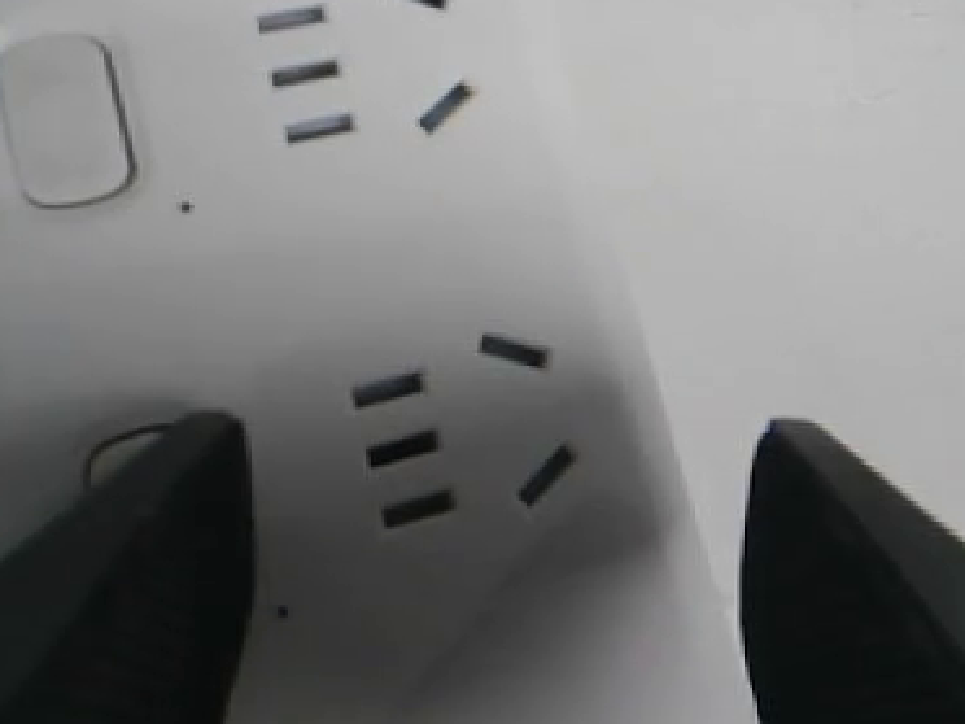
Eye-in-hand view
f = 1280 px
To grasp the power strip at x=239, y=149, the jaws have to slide left.
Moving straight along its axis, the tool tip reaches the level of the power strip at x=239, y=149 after 26 mm.
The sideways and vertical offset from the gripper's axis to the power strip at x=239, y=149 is 26 mm to the left and 34 mm up.
